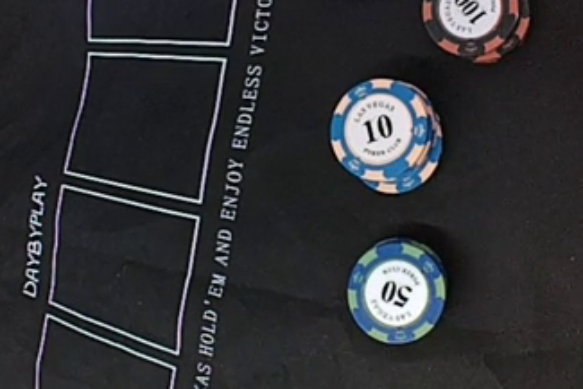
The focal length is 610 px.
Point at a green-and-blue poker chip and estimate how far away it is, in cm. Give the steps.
Position in the image: (397, 289)
Endpoints: (397, 239), (397, 343)
Apparent size = 343 − 239 = 104 px
Actual size ≈ 4.1 cm
Depth = focal length × actual size / apparent size = 610 × 4.1 / 104 = 24.0 cm
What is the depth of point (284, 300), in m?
0.263
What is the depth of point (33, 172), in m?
0.349
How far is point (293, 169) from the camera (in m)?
0.270
